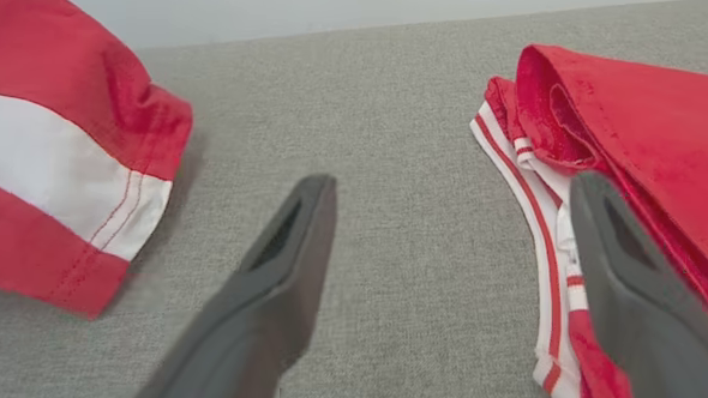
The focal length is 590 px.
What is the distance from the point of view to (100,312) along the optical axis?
0.249 meters

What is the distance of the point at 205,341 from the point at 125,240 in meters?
0.194

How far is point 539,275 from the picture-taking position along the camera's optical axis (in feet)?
0.733

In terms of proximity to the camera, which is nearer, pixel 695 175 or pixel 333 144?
pixel 695 175

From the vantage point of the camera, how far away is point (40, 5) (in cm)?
28.2

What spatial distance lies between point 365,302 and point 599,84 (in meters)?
0.132

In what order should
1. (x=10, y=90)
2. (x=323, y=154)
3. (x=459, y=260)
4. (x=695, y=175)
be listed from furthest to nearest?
(x=323, y=154)
(x=10, y=90)
(x=459, y=260)
(x=695, y=175)

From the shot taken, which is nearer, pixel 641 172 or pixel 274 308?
pixel 274 308

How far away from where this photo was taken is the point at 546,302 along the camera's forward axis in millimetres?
211

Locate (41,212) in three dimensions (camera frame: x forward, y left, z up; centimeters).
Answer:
(24.4, 11.4, -0.4)

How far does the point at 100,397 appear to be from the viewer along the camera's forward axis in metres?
0.225

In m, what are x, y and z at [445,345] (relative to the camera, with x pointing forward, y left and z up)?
(0.211, -0.032, -0.051)

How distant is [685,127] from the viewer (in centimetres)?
21.3

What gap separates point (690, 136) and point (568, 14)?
0.235 meters

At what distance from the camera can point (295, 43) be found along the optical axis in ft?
1.409

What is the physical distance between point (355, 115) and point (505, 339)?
0.160 meters

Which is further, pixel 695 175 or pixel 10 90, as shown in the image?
pixel 10 90

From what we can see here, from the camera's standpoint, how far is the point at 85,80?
26.8 cm

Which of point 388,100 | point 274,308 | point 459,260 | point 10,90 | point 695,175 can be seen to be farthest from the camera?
point 388,100

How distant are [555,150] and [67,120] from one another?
0.198 meters

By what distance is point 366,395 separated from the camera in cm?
20.5

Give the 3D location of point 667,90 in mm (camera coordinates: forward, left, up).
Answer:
(237, -137, 47)
